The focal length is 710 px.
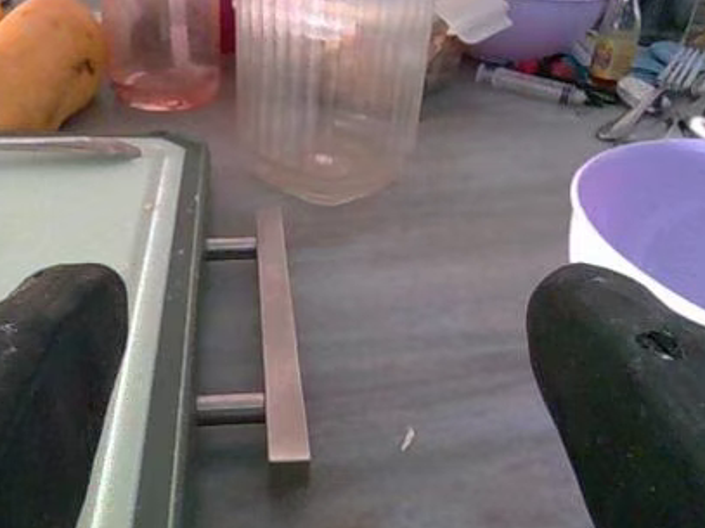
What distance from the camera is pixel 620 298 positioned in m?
0.087

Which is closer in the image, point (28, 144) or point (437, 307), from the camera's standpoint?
point (437, 307)

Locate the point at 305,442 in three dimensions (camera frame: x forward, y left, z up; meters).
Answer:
(0.188, 0.013, -0.048)

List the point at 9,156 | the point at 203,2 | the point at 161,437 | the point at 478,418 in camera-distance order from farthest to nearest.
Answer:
the point at 203,2 → the point at 9,156 → the point at 478,418 → the point at 161,437

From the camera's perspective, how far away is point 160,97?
41.0 centimetres

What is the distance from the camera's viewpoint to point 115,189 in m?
0.283

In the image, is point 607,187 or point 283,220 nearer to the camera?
point 607,187

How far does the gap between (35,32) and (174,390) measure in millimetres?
263

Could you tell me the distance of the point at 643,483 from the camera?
7.2cm

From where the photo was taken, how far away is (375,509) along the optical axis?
183 mm

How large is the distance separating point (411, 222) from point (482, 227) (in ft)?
0.103

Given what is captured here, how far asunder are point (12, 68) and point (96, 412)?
1.031 ft

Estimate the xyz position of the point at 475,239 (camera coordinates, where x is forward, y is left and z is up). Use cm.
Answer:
(30.9, -5.3, 1.0)

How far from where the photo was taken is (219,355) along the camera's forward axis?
224 mm

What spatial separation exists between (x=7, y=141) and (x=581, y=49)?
1.271 feet

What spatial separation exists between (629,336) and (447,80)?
437 mm

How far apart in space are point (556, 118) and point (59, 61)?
0.970 ft

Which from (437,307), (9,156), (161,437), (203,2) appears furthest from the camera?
(203,2)

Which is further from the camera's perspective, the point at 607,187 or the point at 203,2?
the point at 203,2

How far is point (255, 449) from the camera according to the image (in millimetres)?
195

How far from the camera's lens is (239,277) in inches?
10.32

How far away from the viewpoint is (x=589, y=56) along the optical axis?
510mm

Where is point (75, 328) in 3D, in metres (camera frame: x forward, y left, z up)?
(0.079, 0.032, -0.007)
